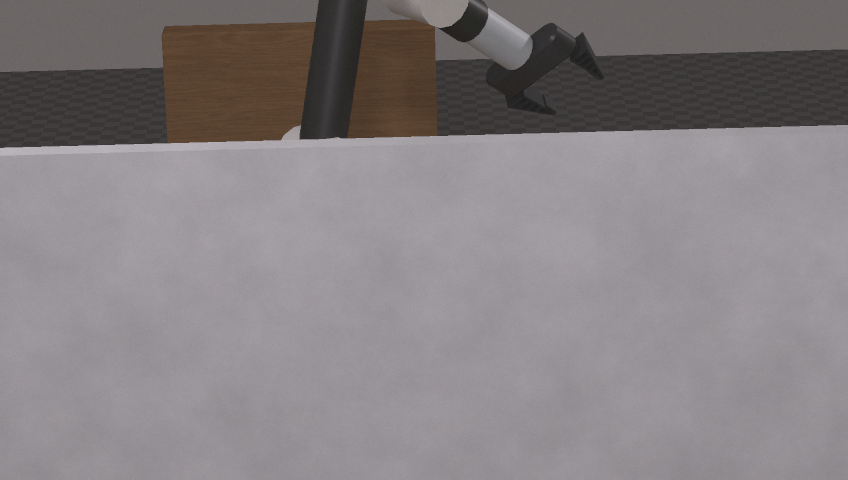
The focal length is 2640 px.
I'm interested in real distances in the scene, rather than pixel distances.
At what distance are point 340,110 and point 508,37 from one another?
217 mm

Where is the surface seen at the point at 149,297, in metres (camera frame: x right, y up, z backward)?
(-0.207, -0.043, -1.985)

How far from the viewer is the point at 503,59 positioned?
108.06 inches

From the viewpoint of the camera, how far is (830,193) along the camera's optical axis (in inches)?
77.42

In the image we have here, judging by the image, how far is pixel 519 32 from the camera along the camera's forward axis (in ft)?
9.010

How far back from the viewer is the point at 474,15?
2.694 metres

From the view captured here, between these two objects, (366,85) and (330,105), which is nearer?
(330,105)

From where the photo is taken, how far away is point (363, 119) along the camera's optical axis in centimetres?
507.4

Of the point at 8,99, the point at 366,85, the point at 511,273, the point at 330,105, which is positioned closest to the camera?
the point at 511,273

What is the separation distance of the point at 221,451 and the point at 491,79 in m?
0.858

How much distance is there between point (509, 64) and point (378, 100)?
7.606 ft

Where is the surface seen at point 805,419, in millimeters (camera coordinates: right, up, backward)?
(293, -138, -2026)

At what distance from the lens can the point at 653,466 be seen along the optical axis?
80.19 inches

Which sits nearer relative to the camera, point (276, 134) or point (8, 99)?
point (276, 134)

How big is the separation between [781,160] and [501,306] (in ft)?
0.776

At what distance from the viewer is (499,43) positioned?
2.727 metres

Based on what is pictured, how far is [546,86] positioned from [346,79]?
426.3 centimetres

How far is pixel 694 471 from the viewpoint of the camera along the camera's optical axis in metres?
2.039

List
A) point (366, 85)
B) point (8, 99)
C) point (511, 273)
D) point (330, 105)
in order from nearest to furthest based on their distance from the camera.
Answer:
point (511, 273)
point (330, 105)
point (366, 85)
point (8, 99)

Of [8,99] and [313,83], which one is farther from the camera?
[8,99]

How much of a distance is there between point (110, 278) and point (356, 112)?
3.103 meters

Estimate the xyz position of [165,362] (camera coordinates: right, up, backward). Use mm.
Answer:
(-196, -93, -2003)

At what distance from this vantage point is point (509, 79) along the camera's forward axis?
2780mm
